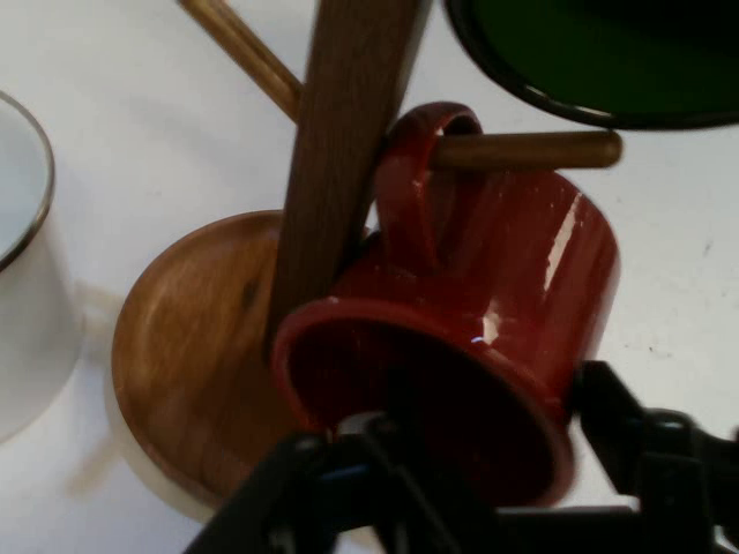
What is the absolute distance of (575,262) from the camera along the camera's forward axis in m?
0.201

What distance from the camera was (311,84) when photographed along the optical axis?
17.6 centimetres

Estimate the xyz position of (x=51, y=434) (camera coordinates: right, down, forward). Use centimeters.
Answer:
(-12.5, 6.2, 27.6)

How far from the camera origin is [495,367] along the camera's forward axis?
0.569ft

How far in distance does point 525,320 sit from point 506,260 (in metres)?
0.018

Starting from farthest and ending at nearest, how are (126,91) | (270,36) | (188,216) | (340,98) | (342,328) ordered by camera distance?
(270,36) > (126,91) > (188,216) > (342,328) > (340,98)

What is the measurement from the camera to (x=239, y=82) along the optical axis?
1.371ft

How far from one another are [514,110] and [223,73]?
0.183 meters

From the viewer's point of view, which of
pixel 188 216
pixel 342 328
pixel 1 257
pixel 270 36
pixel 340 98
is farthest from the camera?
pixel 270 36

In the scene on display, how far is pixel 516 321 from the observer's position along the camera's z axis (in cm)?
18.1

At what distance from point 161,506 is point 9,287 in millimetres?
103

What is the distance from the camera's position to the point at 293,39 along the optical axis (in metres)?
0.451

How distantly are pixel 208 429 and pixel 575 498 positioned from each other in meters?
0.156

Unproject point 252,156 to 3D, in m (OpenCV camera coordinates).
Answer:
(-0.065, -0.066, 0.384)

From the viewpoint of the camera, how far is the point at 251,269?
0.321m

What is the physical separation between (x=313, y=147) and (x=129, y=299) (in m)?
0.145

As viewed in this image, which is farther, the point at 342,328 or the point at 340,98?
the point at 342,328

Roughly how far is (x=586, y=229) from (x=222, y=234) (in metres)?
0.176

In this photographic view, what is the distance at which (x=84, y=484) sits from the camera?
0.877ft

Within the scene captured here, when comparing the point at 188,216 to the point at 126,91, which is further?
the point at 126,91

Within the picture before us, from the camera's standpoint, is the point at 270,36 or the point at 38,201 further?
the point at 270,36

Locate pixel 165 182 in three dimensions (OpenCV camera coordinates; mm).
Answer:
(-105, -48, 361)

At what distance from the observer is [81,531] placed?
0.257 metres
